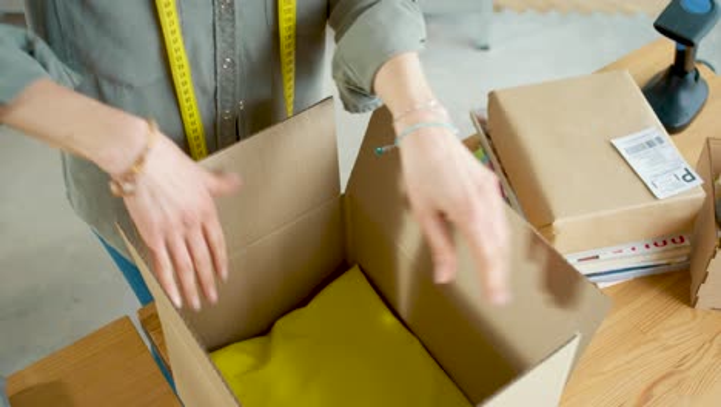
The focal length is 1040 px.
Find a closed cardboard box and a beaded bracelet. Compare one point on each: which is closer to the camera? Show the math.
Closed cardboard box: pixel (583, 162), depth ≈ 121.3 cm
Beaded bracelet: pixel (413, 130), depth ≈ 98.6 cm
Comparison: 98.6 < 121.3
Answer: beaded bracelet
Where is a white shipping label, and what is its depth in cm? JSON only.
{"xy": [657, 162], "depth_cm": 121.1}
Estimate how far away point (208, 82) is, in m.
1.107
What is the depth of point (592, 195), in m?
1.177
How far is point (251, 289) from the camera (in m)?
1.152
